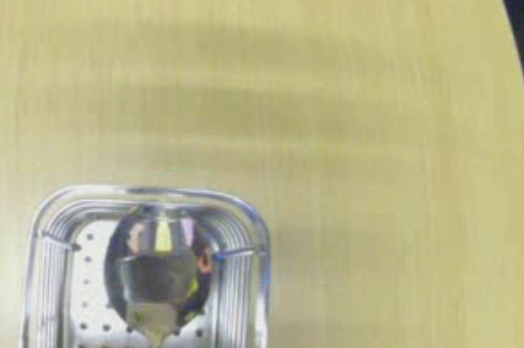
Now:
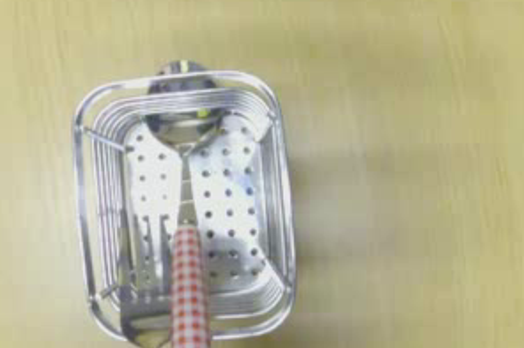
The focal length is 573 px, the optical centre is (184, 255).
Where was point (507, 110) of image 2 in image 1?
[471, 235]
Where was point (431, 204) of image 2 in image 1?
[382, 327]
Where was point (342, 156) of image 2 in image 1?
[300, 264]
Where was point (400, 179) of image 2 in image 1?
[355, 300]
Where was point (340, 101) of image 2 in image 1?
[306, 213]
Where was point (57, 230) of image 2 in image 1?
out of view
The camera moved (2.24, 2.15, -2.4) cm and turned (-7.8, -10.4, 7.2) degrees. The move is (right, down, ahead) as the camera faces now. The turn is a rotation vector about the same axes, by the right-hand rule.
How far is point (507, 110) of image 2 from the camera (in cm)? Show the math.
Match in image 1: (471, 235)
Lens distortion: too large to triangulate
Depth: about 28.2 cm
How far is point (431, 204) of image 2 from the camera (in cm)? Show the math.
Match in image 1: (382, 327)
Lens distortion: too large to triangulate
Depth: about 28.9 cm
